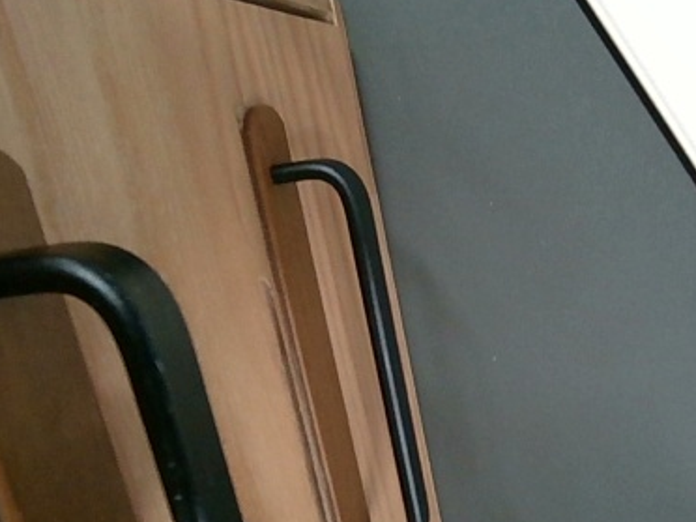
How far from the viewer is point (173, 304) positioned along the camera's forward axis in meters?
0.145

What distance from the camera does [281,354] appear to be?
0.858 feet

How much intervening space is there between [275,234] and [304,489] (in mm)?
93

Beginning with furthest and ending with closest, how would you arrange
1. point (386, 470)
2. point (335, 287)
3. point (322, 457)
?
point (386, 470) > point (335, 287) > point (322, 457)

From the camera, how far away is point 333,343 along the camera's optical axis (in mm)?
303

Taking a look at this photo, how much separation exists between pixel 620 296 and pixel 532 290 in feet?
0.155

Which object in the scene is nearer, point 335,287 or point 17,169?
point 17,169

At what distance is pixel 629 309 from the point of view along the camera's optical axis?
37.0cm

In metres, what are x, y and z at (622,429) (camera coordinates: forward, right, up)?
(0.385, 0.155, -0.095)

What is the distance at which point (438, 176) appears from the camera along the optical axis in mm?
389

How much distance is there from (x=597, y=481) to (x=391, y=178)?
211 millimetres

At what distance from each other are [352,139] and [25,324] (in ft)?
0.779

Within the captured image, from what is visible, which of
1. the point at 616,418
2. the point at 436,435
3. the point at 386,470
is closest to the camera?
the point at 386,470

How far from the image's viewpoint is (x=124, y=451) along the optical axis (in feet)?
0.564

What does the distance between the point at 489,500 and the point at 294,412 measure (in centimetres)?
21.2

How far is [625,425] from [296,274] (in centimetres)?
22.2

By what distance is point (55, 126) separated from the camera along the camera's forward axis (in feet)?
0.570

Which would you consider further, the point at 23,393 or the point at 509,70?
the point at 509,70

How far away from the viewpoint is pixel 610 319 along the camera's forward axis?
1.228ft

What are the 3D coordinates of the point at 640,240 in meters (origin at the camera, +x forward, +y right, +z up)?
(0.360, 0.152, 0.011)

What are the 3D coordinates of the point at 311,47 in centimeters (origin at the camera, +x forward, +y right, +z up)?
(33.5, -1.5, 9.4)

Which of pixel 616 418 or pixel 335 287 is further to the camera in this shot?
pixel 616 418

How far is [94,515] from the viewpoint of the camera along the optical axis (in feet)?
0.523
